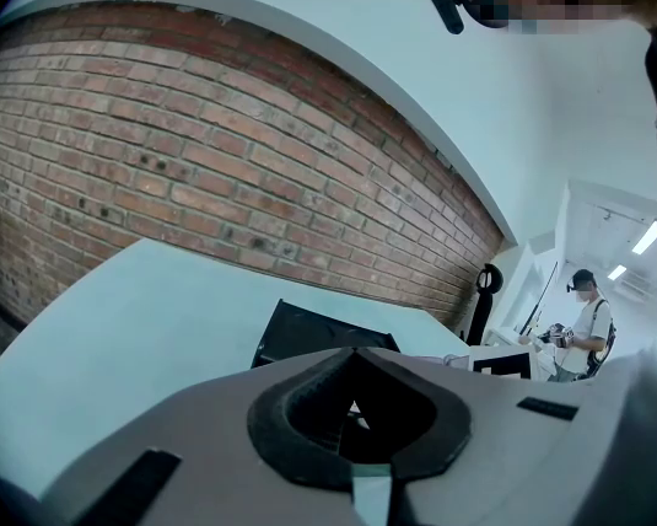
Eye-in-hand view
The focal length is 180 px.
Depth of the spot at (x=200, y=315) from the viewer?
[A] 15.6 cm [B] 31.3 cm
B
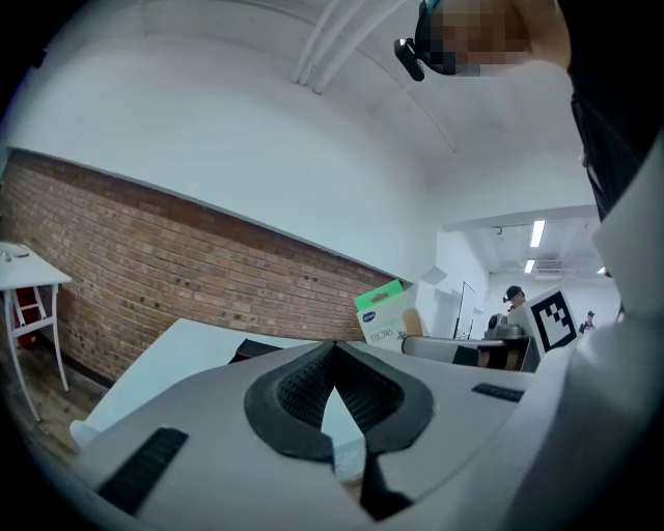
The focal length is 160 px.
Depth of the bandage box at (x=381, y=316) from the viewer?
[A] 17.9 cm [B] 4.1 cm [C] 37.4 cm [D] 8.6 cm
A
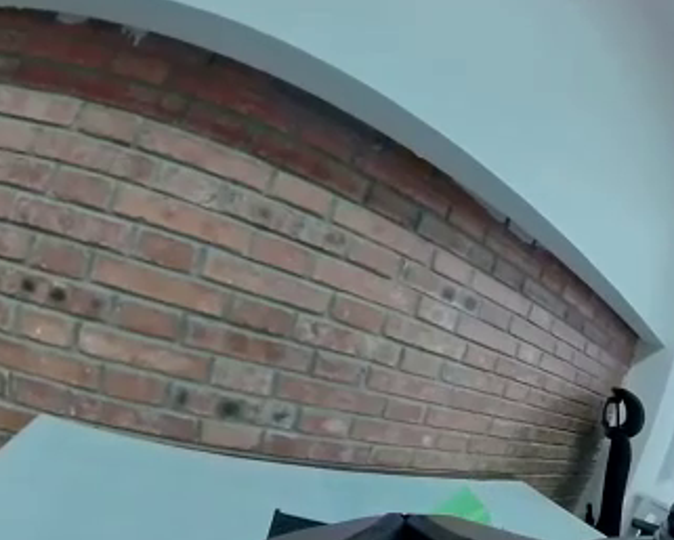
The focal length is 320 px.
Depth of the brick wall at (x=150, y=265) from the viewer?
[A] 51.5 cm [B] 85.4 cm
A
